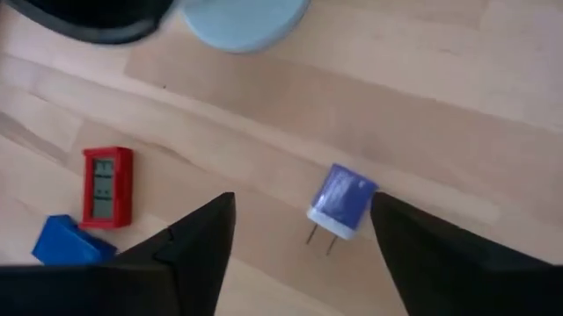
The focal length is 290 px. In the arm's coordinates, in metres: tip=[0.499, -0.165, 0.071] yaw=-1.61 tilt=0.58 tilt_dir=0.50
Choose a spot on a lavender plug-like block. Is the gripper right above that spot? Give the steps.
Lavender plug-like block: at (342, 201)
Spot straight below the gripper: (329, 201)
Gap right in the picture ≈ 0.007 m
Gap up in the picture ≈ 0.000 m
Picture right, in the arm's axes = (cos(yaw), sin(yaw)) = (cos(-1.61), sin(-1.61)) = (-0.039, -0.999)
Picture up, in the arm's axes = (-sin(yaw), cos(yaw)) = (0.999, -0.039)
Move = gap right × picture right + gap up × picture up = 0.007 × (-0.039, -0.999) + 0.000 × (0.999, -0.039) = (0.000, -0.007) m
New position = tip + move = (0.499, -0.165) + (0.000, -0.007) = (0.499, -0.172) m
Length of the move = √(0.000² + (-0.007)²) = 0.007 m
Lined up (within 0.02 m)? 0.007 < 0.02, so yes
